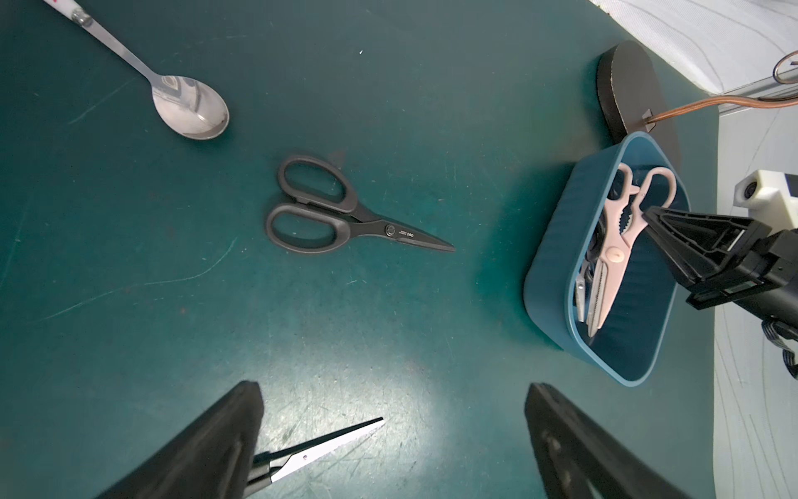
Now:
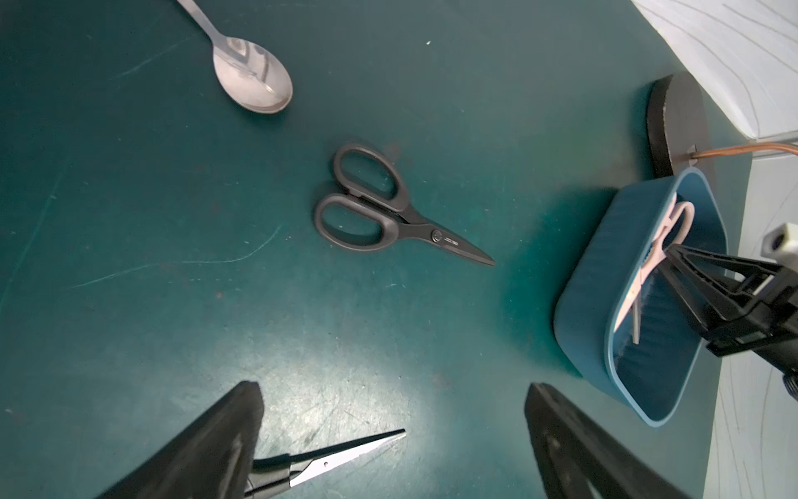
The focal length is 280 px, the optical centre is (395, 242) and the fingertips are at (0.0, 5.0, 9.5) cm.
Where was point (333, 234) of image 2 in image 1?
[287, 241]
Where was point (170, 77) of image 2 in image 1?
[115, 119]
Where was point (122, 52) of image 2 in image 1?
[68, 103]
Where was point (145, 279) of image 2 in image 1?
[111, 304]
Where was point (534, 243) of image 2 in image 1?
[494, 225]
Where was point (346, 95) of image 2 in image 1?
[284, 111]
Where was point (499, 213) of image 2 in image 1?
[454, 201]
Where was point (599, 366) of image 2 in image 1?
[567, 335]
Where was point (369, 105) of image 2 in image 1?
[308, 118]
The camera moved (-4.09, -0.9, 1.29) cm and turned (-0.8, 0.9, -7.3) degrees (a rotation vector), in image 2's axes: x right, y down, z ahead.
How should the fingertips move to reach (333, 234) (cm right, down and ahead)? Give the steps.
In image 1: (287, 241)
Lens distortion: small
With the camera's turn undone = (287, 241) rotated by (0.8, -0.9, 7.3) degrees = (283, 223)
Disparity in x = 283 - 333 = -50 px
Pixels from centre = 283 - 395 = -112 px
Depth = (focal length · move right - pixels from centre · move ahead) / disparity = (280 · (-4.09) - (-112) · 1.29) / (-50) = (-1145.2 - (-144.48)) / (-50) = -1000.72 / (-50) = 20.0 cm
Right of the camera = (x - centre x) · depth / focal length = (333 - 395) · 20.0 / 280 = -4.4 cm
Down from the camera = (y - centre y) · depth / focal length = (234 - 242) · 20.0 / 280 = -0.6 cm
From the fingertips = (right, down, depth) - fingertips = (-4.4, -0.6, 20.0) - (0.0, 5.0, 9.5) = (-4.4, -5.6, 10.5) cm
Is that point where the fingertips would close? no
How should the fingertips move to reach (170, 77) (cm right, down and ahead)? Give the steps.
In image 1: (115, 119)
Lens distortion: small
With the camera's turn undone = (115, 119) rotated by (0.8, -0.9, 7.3) degrees = (123, 77)
Disparity in x = 123 - 170 = -47 px
Pixels from centre = 123 - 395 = -272 px
Depth = (focal length · move right - pixels from centre · move ahead) / disparity = (280 · (-4.09) - (-272) · 1.29) / (-47) = (-1145.2 - (-350.88)) / (-47) = -794.32 / (-47) = 16.9 cm
Right of the camera ≈ -13.6 cm
Down from the camera ≈ -9.3 cm
From the fingertips = (right, down, depth) - fingertips = (-13.6, -9.3, 16.9) - (0.0, 5.0, 9.5) = (-13.6, -14.3, 7.4) cm
Is that point where the fingertips would close? no
